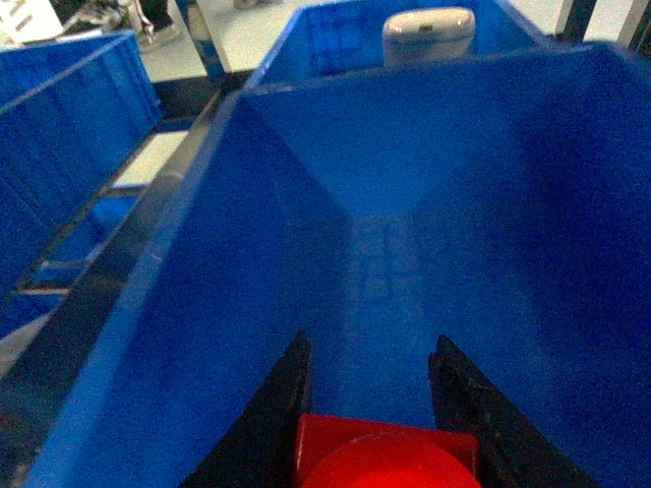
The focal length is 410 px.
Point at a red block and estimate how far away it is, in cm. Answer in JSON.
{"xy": [386, 459], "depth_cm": 6.6}
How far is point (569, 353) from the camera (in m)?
0.333
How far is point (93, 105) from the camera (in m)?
0.673
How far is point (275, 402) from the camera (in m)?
0.072
